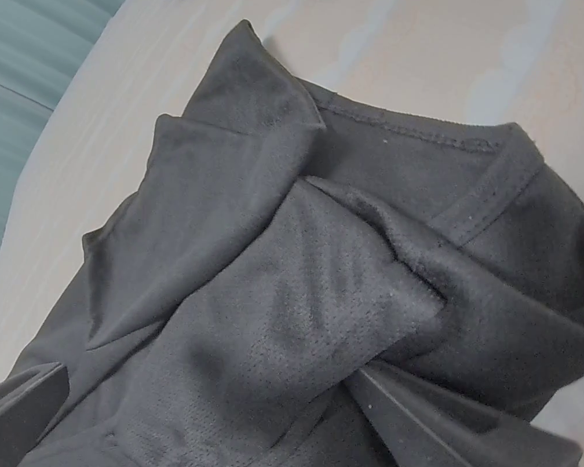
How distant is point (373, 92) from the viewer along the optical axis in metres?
0.129

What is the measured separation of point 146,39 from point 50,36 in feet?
4.083

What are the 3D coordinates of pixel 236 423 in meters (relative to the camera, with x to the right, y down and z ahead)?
(-0.015, 0.064, 0.092)

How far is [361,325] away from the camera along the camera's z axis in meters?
0.085

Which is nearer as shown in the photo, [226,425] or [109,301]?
[226,425]

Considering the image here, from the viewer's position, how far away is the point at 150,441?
0.336 ft

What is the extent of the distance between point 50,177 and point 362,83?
2.123 ft

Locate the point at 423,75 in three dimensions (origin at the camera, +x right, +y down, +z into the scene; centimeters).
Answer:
(5.8, -6.4, 11.8)

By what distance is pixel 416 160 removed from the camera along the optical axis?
10.7 centimetres

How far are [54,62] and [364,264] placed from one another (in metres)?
1.710

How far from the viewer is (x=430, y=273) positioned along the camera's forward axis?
0.274 ft

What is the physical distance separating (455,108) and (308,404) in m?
0.113

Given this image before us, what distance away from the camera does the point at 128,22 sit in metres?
0.544

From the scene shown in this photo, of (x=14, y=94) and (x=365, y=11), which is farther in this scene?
(x=14, y=94)

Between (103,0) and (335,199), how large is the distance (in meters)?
1.624

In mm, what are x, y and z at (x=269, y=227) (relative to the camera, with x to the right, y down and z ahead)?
(-8, -2, 114)

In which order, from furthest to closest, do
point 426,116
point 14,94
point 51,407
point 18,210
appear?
point 14,94 → point 18,210 → point 426,116 → point 51,407

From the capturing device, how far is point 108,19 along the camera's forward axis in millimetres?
1047

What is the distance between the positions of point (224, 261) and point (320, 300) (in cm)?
4.7

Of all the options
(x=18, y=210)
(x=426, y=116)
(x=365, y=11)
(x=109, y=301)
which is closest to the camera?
(x=426, y=116)

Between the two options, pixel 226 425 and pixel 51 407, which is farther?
pixel 226 425

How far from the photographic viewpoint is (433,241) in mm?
86

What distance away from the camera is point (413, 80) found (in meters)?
0.120
